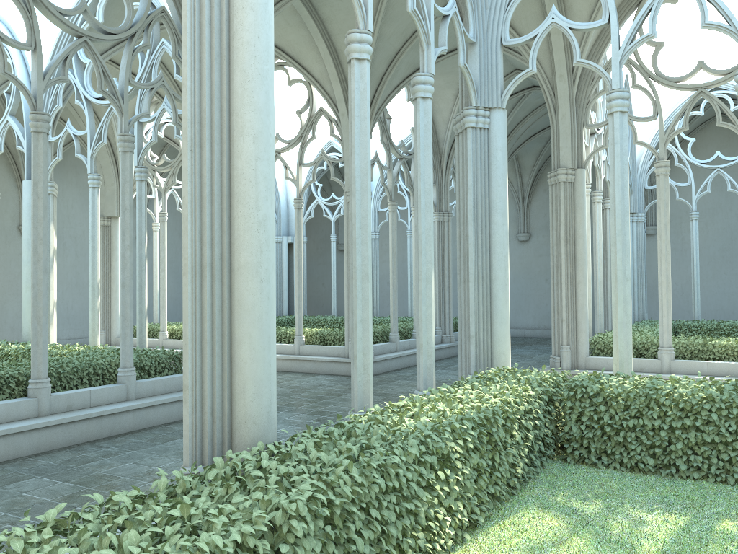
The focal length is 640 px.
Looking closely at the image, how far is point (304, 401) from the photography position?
35.2ft

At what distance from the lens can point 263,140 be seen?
12.8 feet

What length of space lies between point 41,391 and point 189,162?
5.29 m

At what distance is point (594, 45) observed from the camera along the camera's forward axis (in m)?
11.8

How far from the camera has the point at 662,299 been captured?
11.1m

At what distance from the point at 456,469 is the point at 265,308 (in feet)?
5.70

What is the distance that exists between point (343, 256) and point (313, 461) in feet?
86.1

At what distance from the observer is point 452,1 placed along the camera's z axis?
23.7 feet

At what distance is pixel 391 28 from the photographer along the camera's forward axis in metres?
13.2

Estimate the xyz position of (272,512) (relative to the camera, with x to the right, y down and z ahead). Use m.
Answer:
(-0.42, 1.02, 2.78)

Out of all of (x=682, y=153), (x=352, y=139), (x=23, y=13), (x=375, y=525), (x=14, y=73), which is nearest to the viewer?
(x=375, y=525)

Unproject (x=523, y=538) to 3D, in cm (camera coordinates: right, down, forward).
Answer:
(108, 183, 447)

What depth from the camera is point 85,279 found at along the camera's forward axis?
74.1ft

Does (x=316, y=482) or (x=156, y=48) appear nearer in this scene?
(x=316, y=482)

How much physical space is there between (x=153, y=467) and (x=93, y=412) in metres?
1.73

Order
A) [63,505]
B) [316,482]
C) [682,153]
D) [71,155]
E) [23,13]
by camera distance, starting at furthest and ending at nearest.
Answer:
[71,155]
[682,153]
[23,13]
[316,482]
[63,505]

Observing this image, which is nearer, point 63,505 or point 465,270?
point 63,505

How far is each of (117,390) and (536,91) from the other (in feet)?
48.7

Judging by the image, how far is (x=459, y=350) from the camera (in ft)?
26.7

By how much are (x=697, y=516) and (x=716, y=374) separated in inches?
265

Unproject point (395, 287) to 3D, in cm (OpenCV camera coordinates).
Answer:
(65, 26, 1574)

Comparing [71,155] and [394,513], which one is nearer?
[394,513]

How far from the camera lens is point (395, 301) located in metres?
15.7
